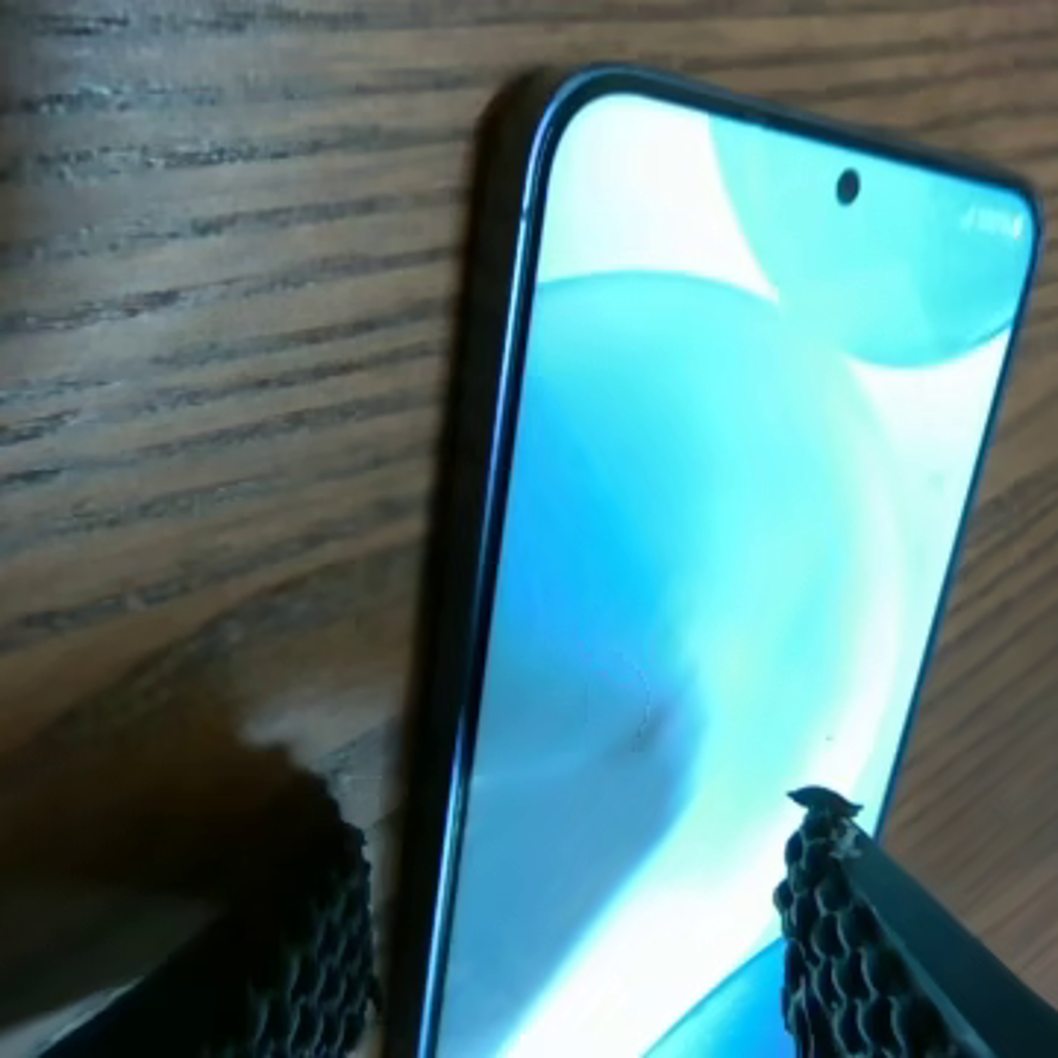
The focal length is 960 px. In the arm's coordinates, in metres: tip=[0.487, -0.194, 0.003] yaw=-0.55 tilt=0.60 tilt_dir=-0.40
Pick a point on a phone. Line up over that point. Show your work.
Phone: pixel (750, 280)
Going straight down, the gripper lands at: (513, 844)
Gap right in the picture ≈ 0.026 m
Gap up in the picture ≈ 0.056 m
Picture right, in the arm's axes = (cos(yaw), sin(yaw)) = (cos(-0.55), sin(-0.55)) = (0.853, -0.523)
Picture up, in the arm's axes = (-sin(yaw), cos(yaw)) = (0.523, 0.853)
Move = gap right · picture right + gap up · picture up = 0.026 · (0.853, -0.523) + 0.056 · (0.523, 0.853) = (0.051, 0.034) m
Goal = tip + move = (0.487, -0.194) + (0.051, 0.034) = (0.538, -0.160) m
Distance to move = √(0.051² + 0.034²) = 0.061 m
Lined up before moving (within 0.02 m)? 0.061 ≥ 0.02, so no
